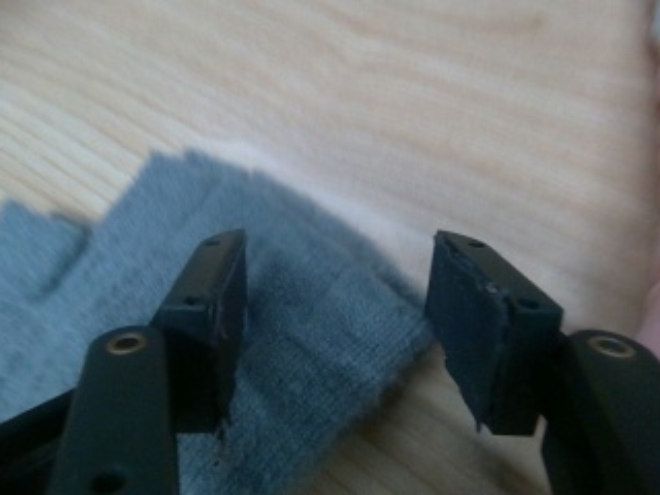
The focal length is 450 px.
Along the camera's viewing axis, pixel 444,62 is 6 inches out.
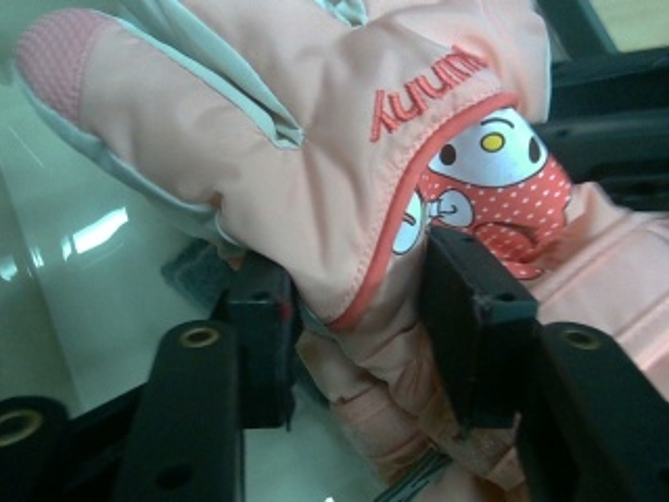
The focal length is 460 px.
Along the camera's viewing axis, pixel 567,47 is 6 inches out.
